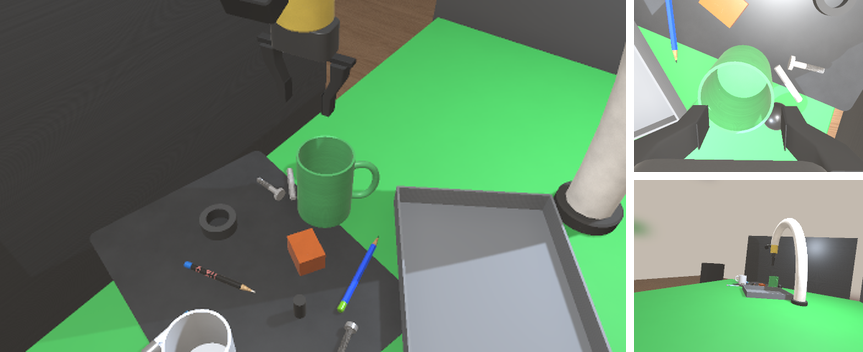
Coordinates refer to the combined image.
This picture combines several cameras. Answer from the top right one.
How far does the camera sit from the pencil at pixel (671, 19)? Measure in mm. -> 323 millimetres
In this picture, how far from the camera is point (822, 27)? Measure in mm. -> 323 millimetres
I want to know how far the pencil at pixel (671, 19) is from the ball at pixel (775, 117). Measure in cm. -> 18.7 centimetres
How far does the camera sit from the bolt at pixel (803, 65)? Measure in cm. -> 32.6 centimetres
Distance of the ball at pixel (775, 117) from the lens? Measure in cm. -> 32.6 centimetres
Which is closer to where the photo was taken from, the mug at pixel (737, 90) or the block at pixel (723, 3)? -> The block
